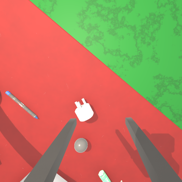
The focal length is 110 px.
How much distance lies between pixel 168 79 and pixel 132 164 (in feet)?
2.73

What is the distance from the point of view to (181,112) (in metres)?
0.95

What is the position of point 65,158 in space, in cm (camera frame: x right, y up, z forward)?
(-8.2, -22.3, 37.3)

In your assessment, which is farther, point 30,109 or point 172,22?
point 172,22

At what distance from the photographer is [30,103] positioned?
34.4cm

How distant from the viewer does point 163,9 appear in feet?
2.65

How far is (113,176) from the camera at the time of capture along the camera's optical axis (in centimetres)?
37.4

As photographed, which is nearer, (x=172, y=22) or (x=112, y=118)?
(x=112, y=118)

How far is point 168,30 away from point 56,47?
0.95 m

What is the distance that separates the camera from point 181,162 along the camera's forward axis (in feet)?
1.14

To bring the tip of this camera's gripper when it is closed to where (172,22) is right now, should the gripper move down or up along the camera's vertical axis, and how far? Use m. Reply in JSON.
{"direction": "up", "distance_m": 0.579}

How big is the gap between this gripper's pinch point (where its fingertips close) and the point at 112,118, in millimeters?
202

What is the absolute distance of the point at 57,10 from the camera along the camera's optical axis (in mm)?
873

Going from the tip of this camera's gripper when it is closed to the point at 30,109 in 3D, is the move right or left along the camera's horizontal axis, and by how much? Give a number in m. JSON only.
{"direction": "left", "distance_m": 0.192}

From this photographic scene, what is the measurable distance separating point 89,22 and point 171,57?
0.72 m

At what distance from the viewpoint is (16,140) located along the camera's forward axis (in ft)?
1.22

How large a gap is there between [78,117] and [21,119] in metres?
0.19

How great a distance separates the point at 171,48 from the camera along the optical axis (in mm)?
854

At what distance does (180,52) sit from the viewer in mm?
855

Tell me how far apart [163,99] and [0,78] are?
3.565 feet

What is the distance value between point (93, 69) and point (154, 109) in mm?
218

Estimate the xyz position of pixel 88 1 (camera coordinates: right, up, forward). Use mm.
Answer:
(-13, 675, 843)

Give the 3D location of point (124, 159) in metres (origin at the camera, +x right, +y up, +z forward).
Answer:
(0.112, -0.225, 0.358)
